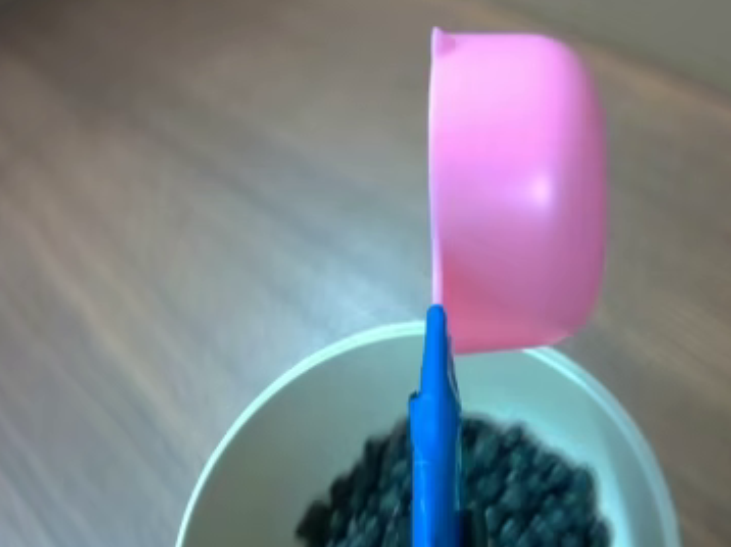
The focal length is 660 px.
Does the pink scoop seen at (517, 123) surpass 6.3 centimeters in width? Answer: No.
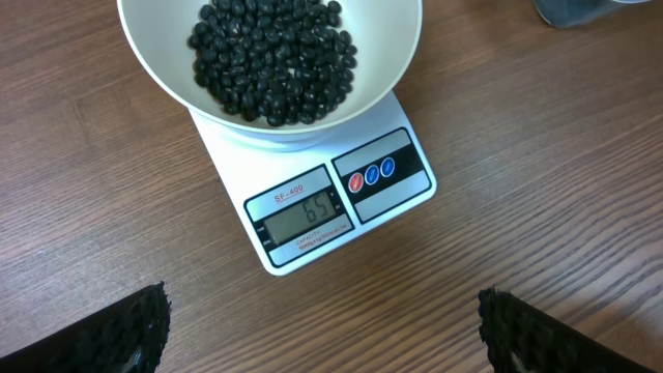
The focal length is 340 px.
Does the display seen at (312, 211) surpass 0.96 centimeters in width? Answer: Yes.
